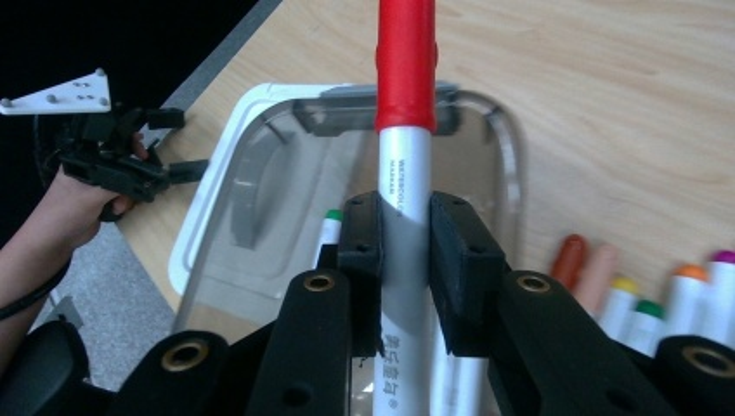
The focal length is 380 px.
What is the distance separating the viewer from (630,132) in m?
0.277

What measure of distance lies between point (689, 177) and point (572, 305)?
26.4 centimetres

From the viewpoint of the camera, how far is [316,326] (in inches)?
2.43

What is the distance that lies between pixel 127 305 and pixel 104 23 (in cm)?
84.1

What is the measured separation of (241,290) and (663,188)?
0.338 metres

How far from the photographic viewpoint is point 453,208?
0.093m

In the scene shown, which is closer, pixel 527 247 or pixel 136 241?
pixel 527 247

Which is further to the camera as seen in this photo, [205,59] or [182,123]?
[205,59]

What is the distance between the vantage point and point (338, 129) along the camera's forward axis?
0.237m

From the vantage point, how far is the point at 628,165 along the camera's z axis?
0.884 feet

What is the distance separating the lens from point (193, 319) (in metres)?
0.202

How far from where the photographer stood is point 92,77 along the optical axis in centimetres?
34.4

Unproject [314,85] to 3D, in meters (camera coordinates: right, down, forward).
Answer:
(-0.056, -0.129, 0.400)

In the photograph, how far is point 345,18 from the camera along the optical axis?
1.407 feet

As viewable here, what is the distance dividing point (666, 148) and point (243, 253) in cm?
34.9

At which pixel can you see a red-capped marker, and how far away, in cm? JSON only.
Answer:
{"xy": [408, 130], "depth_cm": 10.2}

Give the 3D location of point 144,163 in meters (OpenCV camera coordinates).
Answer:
(-0.220, -0.043, 0.371)

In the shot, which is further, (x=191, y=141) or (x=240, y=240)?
(x=191, y=141)
